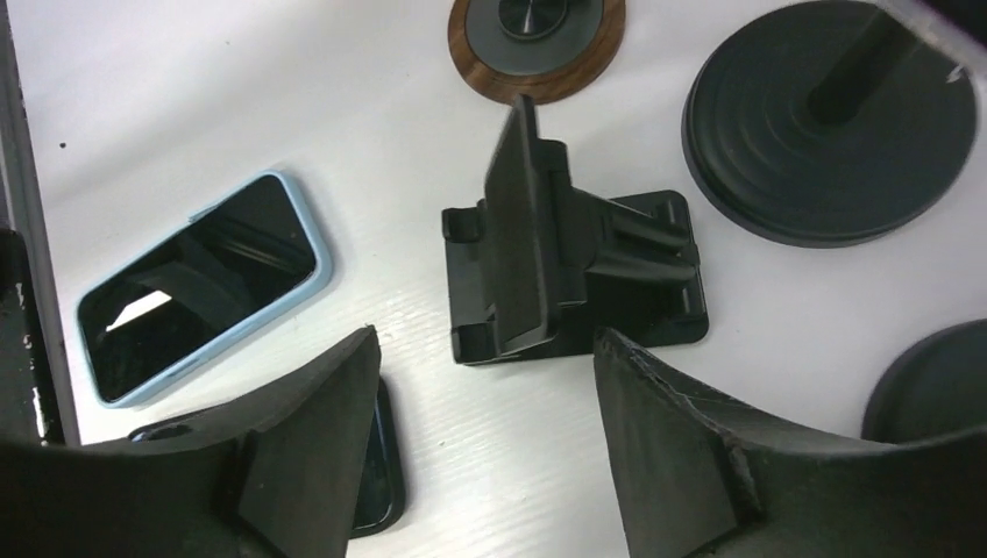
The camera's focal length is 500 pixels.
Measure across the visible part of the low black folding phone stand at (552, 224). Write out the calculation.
Real size ≈ 10.8 cm
Edge pixels: (444, 236), (688, 211)
Apparent size = √((688 − 444)² + (236 − 211)²) = 245 px
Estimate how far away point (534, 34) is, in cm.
25.4
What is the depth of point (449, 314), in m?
0.248
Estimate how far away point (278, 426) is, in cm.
7.9
